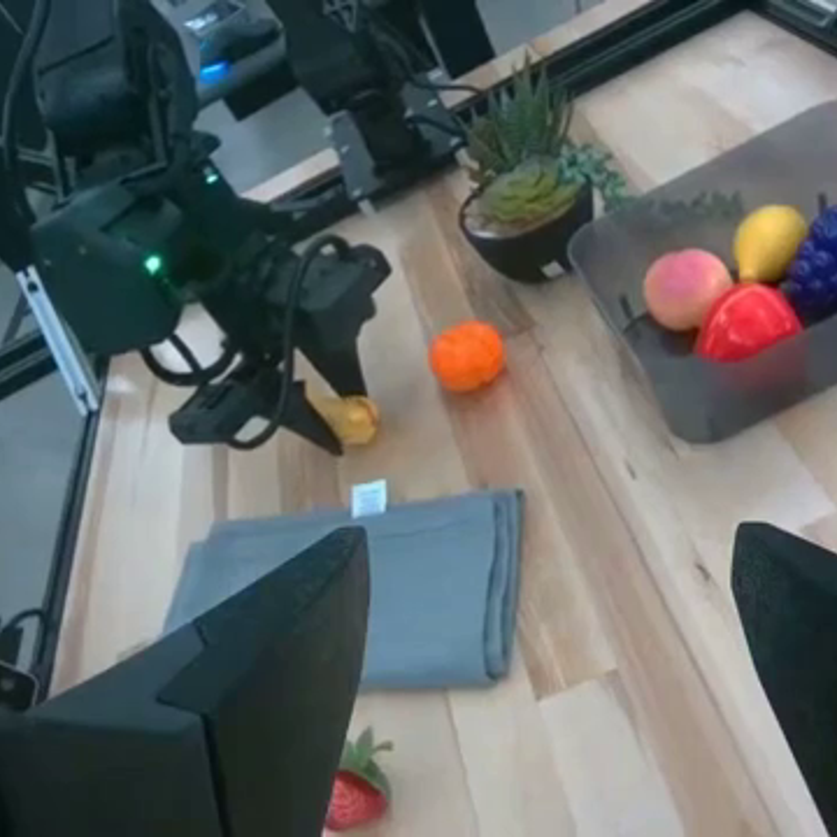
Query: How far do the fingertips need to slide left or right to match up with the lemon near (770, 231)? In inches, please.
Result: right by 6.4 inches
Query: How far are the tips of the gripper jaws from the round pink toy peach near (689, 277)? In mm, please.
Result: 379 millimeters
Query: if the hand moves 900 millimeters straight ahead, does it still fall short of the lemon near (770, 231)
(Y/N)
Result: N
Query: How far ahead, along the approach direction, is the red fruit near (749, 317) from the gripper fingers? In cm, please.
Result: 30.2 centimeters
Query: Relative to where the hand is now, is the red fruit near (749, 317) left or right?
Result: right
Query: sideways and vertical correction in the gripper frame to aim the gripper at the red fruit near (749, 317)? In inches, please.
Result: right by 5.2 inches, down by 1.3 inches
